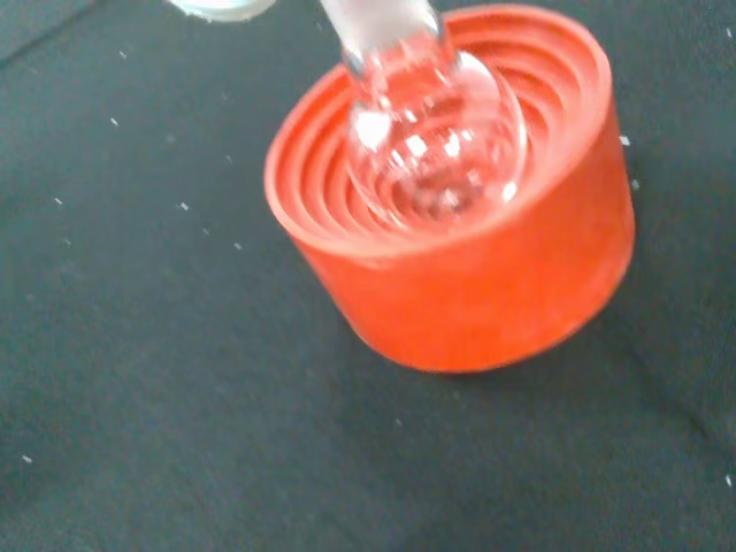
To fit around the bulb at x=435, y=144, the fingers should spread 0.046 m.
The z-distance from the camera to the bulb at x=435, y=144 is 0.176 m.
